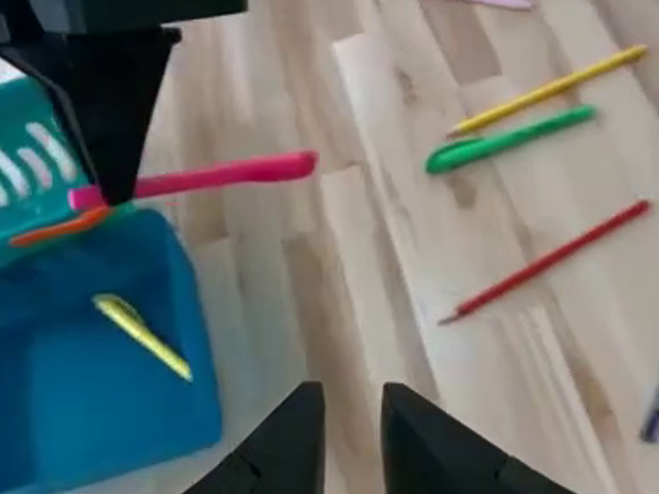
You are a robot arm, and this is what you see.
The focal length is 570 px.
Operator: For the yellow pen at 113,306, what's the left/right correction for the gripper in cm? Digits only. Use signs: + is right.
Robot: -17.9
Operator: Do we move right or left to line up with the blue bin at 37,406?
Robot: left
Operator: Does the end effector need a leftward or rightward shift to align with the red pencil at 564,252?
Robot: right
Operator: In the direction the gripper is pointing, how far off is the blue bin at 37,406 in cm? Digits only.
Robot: 32.7
Operator: tcp to the yellow pen at 113,306 along the approach axis, how far
(Unit: cm) Digits only.
Robot: 36.2
